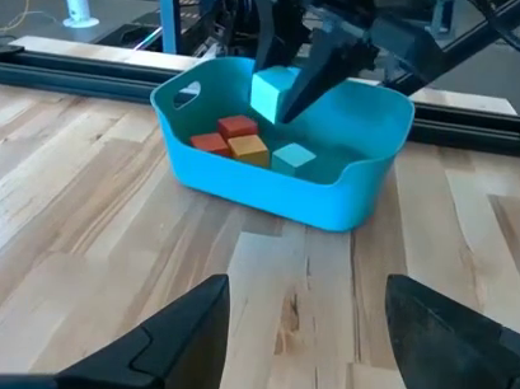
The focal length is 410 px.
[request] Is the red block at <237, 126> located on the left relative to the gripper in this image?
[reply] yep
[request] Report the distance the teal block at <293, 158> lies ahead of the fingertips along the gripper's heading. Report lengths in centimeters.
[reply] The approach-axis offset between the TCP and the teal block at <293, 158> is 26.5 cm.
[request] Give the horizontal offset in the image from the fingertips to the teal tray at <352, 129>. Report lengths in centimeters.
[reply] Compared with the fingertips, the teal tray at <352, 129> sits off to the side by 6.7 cm to the right.
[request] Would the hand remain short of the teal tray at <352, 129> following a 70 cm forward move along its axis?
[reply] nope
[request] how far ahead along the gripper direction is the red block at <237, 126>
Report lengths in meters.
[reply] Counting only the direction the gripper points, the red block at <237, 126> is ahead of the jaw tips by 0.316 m.
